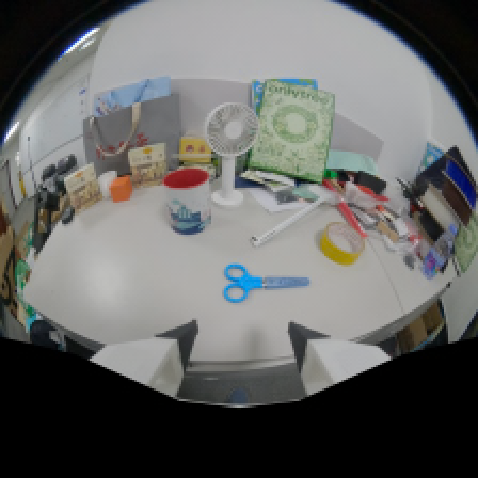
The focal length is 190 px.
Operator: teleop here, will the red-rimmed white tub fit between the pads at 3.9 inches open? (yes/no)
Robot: yes
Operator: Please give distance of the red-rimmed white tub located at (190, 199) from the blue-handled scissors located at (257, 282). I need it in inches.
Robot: 6.3 inches
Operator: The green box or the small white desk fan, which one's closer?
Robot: the small white desk fan
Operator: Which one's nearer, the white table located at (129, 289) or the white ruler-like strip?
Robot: the white table
